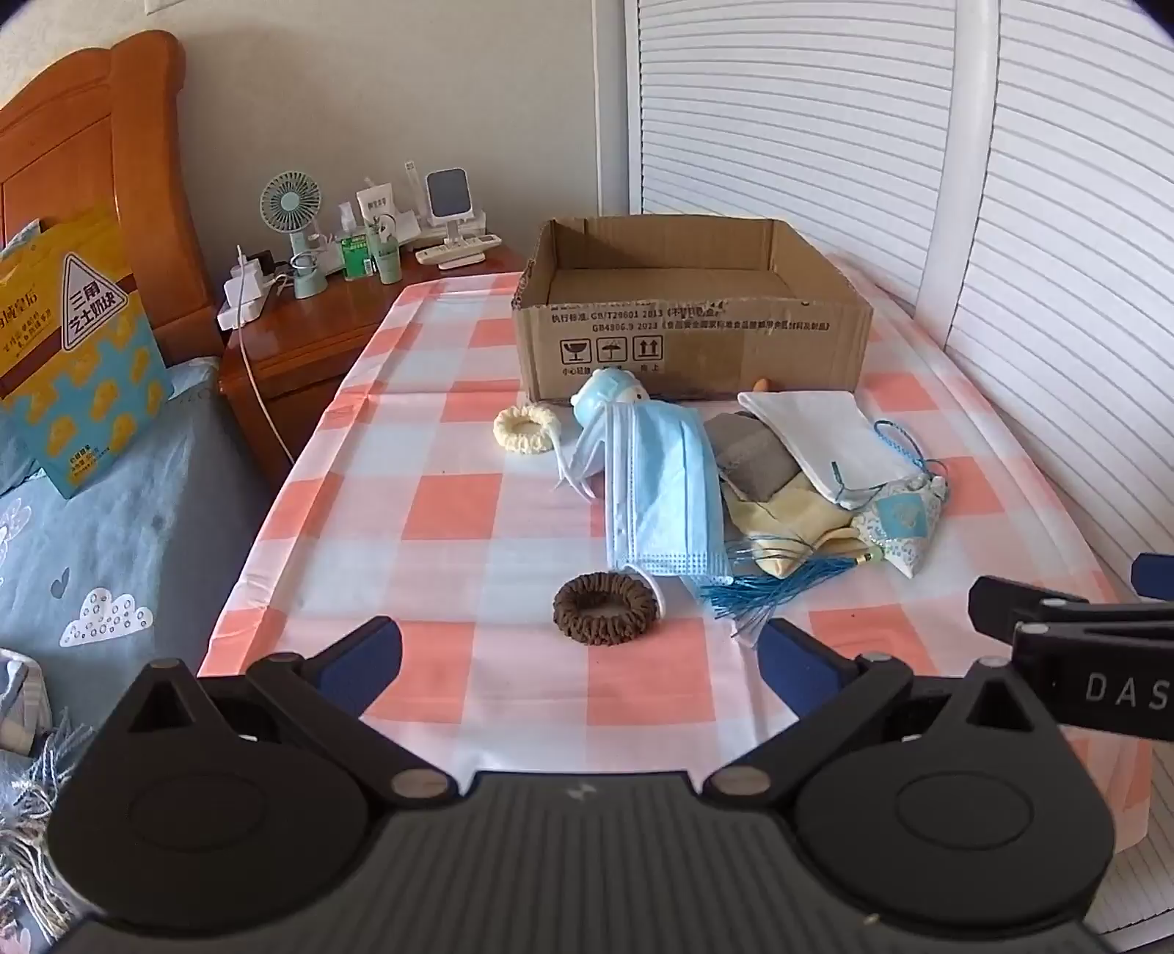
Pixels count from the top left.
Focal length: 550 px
Q1. To move the yellow cloth @ (778,529) farther from the frame's centre, would a right or left pan of the camera help?
A1. left

Q2. Looking from the bottom of the picture upward, is the wooden nightstand @ (323,323) seen later than the brown scrunchie @ (606,610)?
A2. yes

Q3. Which direction, right or left as seen in the image, should the brown scrunchie @ (606,610) be nudged to get it closer to the wooden nightstand @ (323,323)?
A3. left

